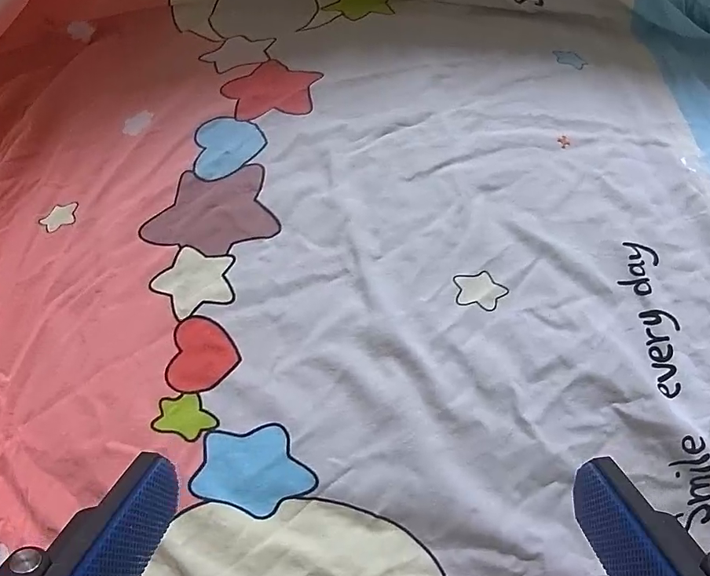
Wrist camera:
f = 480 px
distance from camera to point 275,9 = 42.5 cm.
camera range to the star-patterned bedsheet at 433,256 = 30.8 cm.
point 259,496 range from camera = 24.6 cm.
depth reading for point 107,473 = 24.8 cm.
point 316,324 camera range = 28.8 cm.
